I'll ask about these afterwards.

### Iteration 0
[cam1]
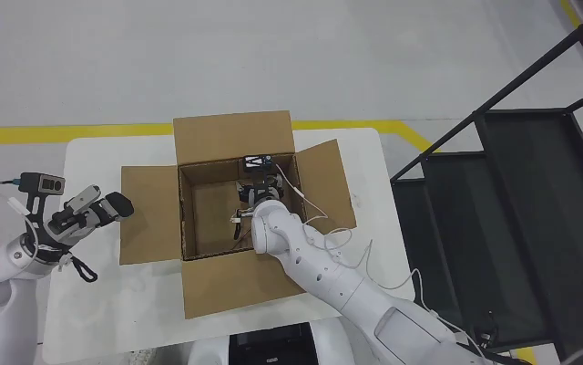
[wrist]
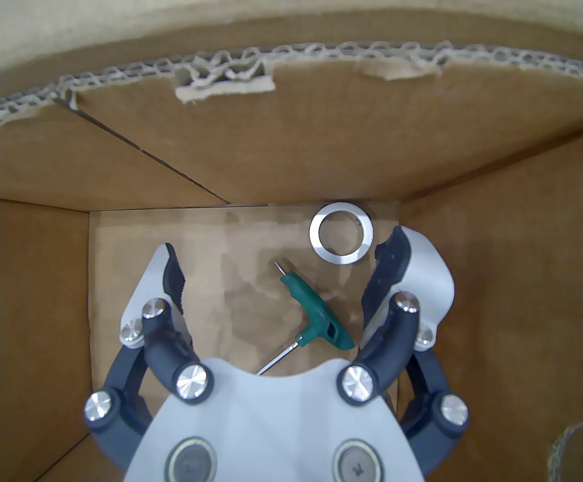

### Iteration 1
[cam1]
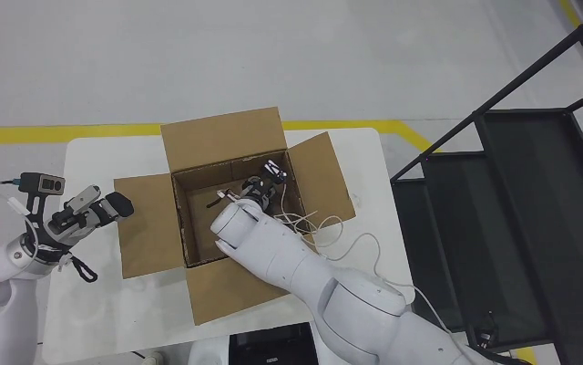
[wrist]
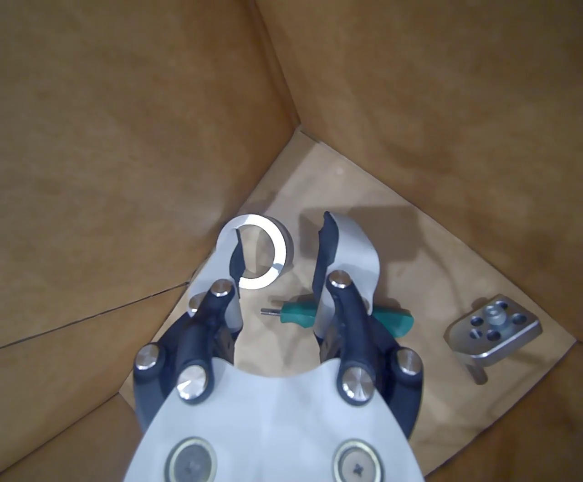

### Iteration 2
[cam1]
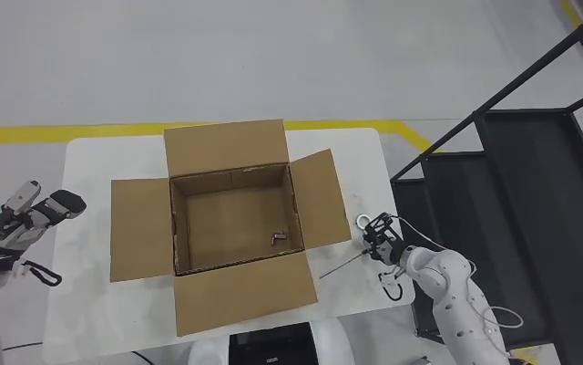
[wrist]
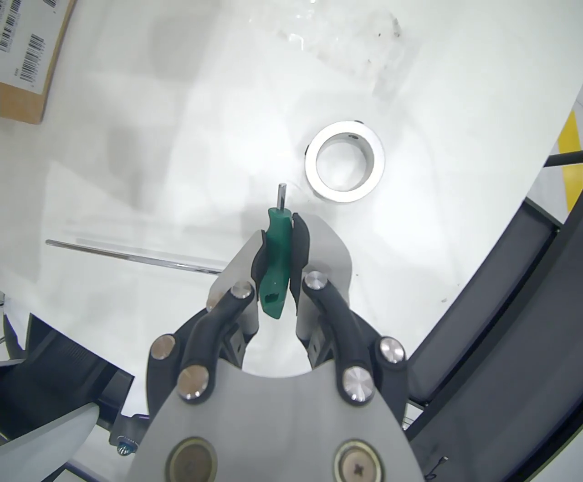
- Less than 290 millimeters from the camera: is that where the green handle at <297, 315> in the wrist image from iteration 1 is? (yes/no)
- Yes.
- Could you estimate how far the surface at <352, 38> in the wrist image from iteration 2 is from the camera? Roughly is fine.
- ~131 millimeters.
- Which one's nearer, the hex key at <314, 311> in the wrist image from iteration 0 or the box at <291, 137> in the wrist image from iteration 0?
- The box.
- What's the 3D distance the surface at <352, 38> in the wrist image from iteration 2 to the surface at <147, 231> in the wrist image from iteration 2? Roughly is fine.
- ~200 millimeters.
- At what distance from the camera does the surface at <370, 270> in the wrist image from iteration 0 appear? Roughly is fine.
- ~189 millimeters.
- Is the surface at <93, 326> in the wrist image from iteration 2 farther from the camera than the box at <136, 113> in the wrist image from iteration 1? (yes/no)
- Yes.
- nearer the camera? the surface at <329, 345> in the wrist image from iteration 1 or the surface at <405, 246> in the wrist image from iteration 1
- The surface at <329, 345> in the wrist image from iteration 1.
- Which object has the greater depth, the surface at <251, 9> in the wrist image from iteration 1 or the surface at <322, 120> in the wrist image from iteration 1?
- The surface at <322, 120> in the wrist image from iteration 1.
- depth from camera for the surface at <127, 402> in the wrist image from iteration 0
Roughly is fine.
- ~63 millimeters.
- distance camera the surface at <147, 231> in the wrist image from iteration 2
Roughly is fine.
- ~171 millimeters.
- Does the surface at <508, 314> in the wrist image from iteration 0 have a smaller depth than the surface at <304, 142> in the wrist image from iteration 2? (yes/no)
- Yes.
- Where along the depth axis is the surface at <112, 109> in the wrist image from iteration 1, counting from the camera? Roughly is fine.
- ~56 millimeters.
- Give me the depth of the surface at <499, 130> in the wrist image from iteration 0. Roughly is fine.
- ~69 millimeters.
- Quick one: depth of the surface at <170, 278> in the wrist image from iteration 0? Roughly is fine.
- ~97 millimeters.
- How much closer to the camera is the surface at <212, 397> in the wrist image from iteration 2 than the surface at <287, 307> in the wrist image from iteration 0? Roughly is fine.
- 136 millimeters.
